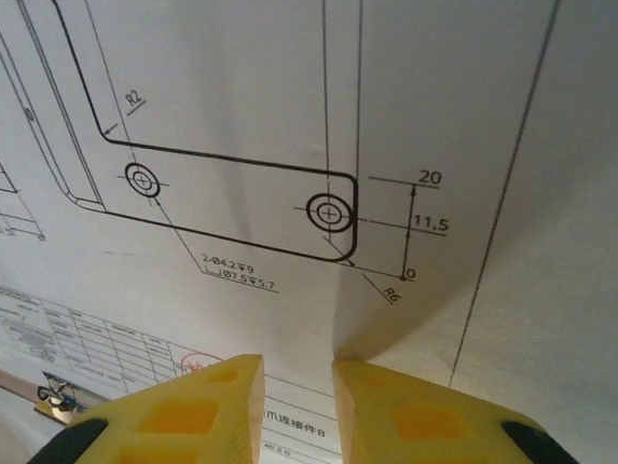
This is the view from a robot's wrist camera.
The real-world distance between the drawing near (277, 125) and the small metal clip near (53, 396) is approximately 171 mm.
Of the small metal clip near (53, 396) and the point at (284, 433), the more remote from the camera is the small metal clip near (53, 396).
The point at (15, 357) appears at a camera distance of 169 mm.
